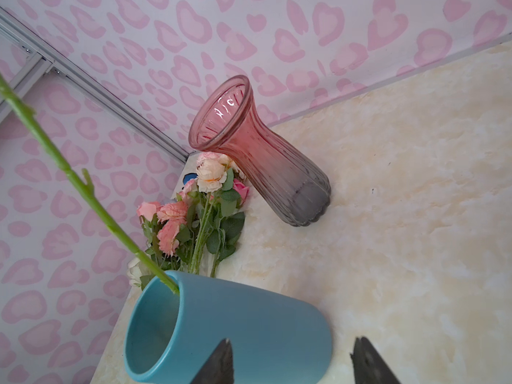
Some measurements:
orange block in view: No.
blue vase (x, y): (247,333)
